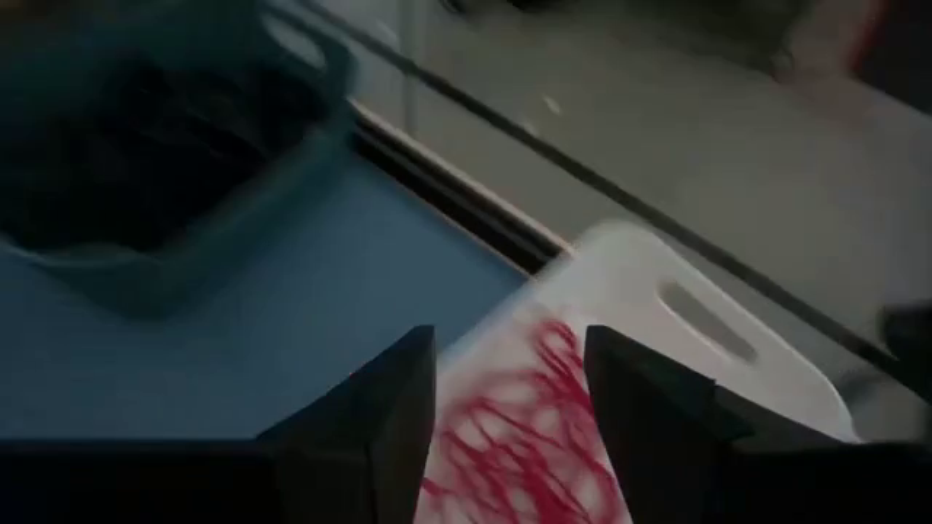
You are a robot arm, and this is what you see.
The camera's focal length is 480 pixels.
If an object at the centre and the teal-blue plastic basket @ x=176, y=270 were listed from left to right, would the teal-blue plastic basket @ x=176, y=270 be listed before or after the centre object?
[1] after
[2] before
2
Laying a cloth over one half of the frame, left or right, which half leaves the part of the teal-blue plastic basket @ x=176, y=270 uncovered?
[1] left
[2] right
2
